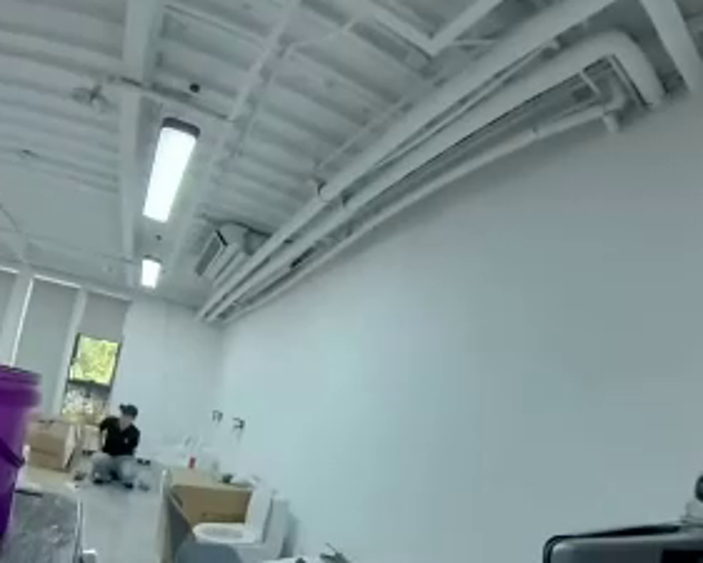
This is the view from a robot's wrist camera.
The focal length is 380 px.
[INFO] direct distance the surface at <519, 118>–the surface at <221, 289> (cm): 320.0
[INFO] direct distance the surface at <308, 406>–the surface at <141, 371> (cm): 239.6
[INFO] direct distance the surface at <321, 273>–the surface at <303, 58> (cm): 157.7
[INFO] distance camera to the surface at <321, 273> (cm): 296.0
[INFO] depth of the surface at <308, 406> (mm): 2481
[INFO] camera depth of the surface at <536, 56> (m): 1.267
